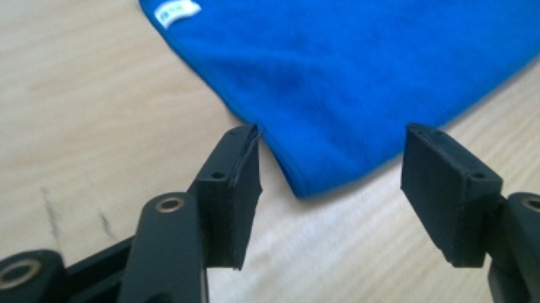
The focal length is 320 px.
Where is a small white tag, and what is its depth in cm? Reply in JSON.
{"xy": [176, 9], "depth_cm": 25.9}
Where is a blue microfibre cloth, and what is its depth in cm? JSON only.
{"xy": [344, 45], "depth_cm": 24.2}
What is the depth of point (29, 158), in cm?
17.7
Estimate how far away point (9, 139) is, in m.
0.183
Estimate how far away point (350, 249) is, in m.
0.158
